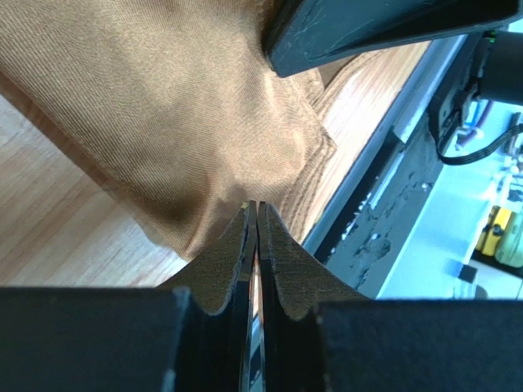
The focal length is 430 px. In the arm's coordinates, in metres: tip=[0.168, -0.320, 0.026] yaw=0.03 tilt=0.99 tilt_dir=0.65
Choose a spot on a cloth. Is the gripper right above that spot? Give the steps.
Cloth: pixel (114, 11)
Where the gripper would land: (222, 200)
Gap right in the picture ≈ -0.037 m
Gap up in the picture ≈ 0.067 m
Picture right, in the arm's axes = (cos(yaw), sin(yaw)) = (cos(0.03), sin(0.03)) = (1.000, 0.030)
Picture up, in the arm's axes = (-sin(yaw), cos(yaw)) = (-0.030, 1.000)
Move = gap right · picture right + gap up · picture up = -0.037 · (1.000, 0.030) + 0.067 · (-0.030, 1.000) = (-0.039, 0.066) m
New position = tip + move = (0.168, -0.320) + (-0.039, 0.066) = (0.129, -0.254) m
Length of the move = √((-0.039)² + 0.066²) = 0.077 m
Lined up (within 0.02 m)? 0.077 ≥ 0.02, so no
